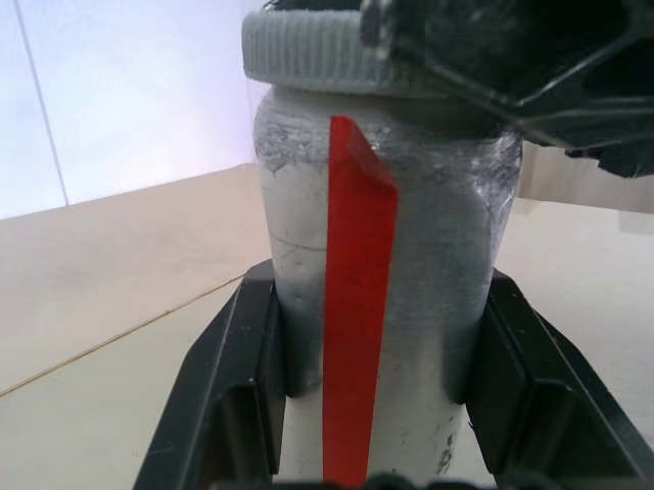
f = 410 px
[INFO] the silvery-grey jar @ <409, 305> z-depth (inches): 2.5
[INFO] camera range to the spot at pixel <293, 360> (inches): 3.0
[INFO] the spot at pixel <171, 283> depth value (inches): 13.8
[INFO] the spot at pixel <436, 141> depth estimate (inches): 2.2
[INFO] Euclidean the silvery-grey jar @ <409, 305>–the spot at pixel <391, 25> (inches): 1.5
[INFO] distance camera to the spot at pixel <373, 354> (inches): 2.6
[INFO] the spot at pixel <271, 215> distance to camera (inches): 2.6
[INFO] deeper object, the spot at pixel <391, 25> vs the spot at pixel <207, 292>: spot at pixel <207, 292>
